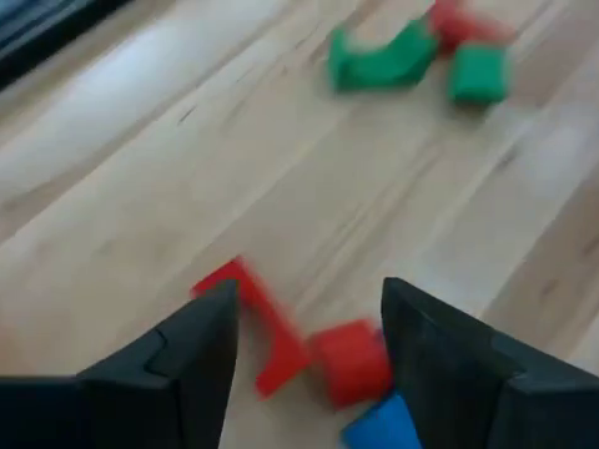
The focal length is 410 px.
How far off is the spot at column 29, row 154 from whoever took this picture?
0.245 m
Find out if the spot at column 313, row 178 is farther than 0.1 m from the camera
Yep
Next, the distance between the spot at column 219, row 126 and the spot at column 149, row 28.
0.102 m
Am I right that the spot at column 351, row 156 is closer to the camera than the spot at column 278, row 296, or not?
Nope
